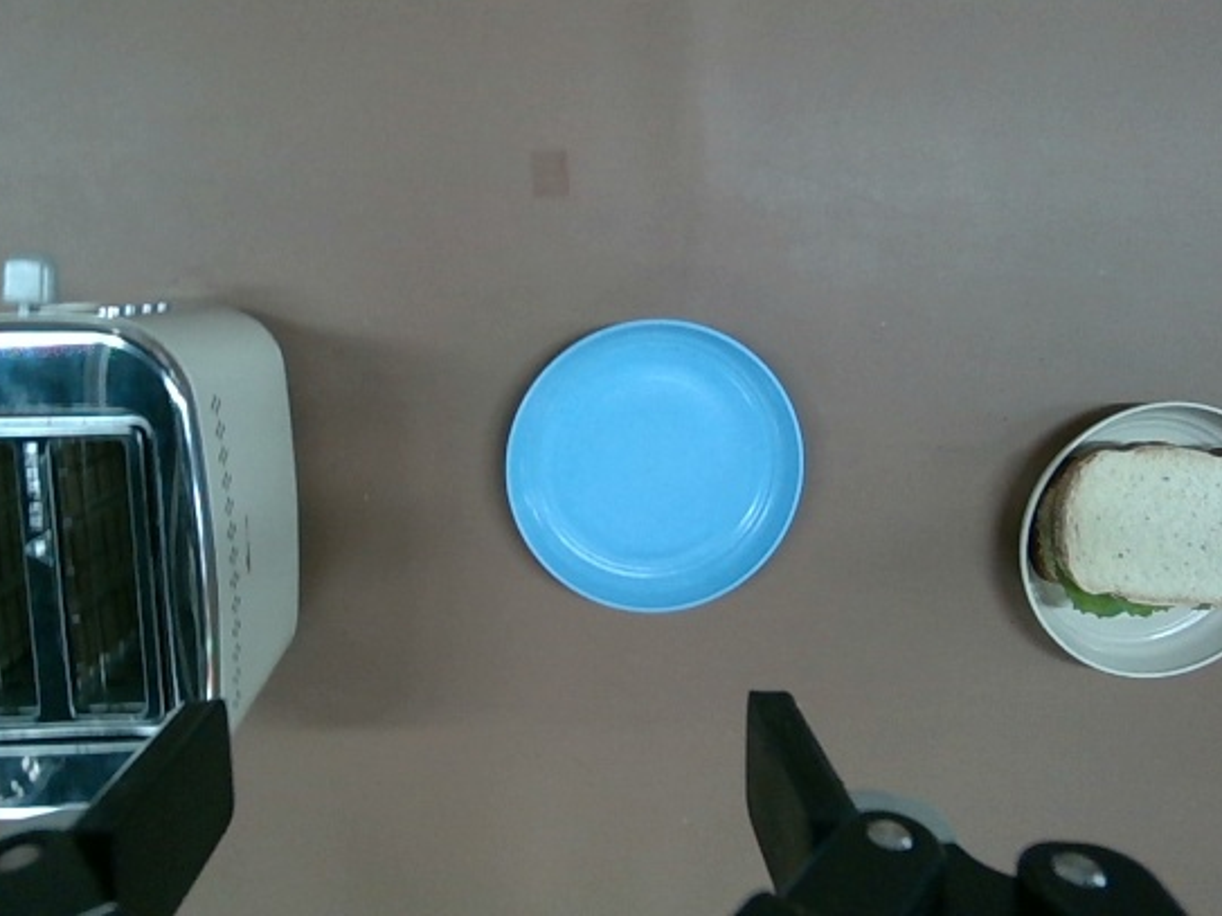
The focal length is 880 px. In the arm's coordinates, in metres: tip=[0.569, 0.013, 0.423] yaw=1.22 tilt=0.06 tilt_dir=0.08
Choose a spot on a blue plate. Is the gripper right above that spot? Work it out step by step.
Blue plate: at (656, 444)
Going straight down, the gripper lands at: (518, 386)
Error right in the image ≈ 0.092 m
Error up in the image ≈ -0.041 m
Image right, in the arm's axes = (cos(yaw), sin(yaw)) = (cos(1.22), sin(1.22)) = (0.344, 0.939)
Image up, in the arm's axes = (-sin(yaw), cos(yaw)) = (-0.939, 0.344)
Move = error right * image right + error up * image up = 0.092 * (0.344, 0.939) + (-0.041) * (-0.939, 0.344) = (0.070, 0.072) m
Target = tip + move = (0.569, 0.013) + (0.070, 0.072) = (0.639, 0.085) m
Distance to move = sqrt(0.070^2 + 0.072^2) = 0.100 m
Lined up (within 0.02 m)? 0.100 >= 0.02, so no
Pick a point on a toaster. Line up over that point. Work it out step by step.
Toaster: at (84, 478)
Going straight down, the gripper lands at: (518, 386)
Error right in the image ≈ -0.210 m
Error up in the image ≈ -0.015 m
Image right, in the arm's axes = (cos(yaw), sin(yaw)) = (cos(1.22), sin(1.22)) = (0.344, 0.939)
Image up, in the arm's axes = (-sin(yaw), cos(yaw)) = (-0.939, 0.344)
Move = error right * image right + error up * image up = -0.210 * (0.344, 0.939) + (-0.015) * (-0.939, 0.344) = (-0.058, -0.202) m
Target = tip + move = (0.569, 0.013) + (-0.058, -0.202) = (0.511, -0.189) m
Distance to move = sqrt((-0.058)^2 + (-0.202)^2) = 0.210 m
Lined up before the move (within 0.02 m)? 0.210 >= 0.02, so no
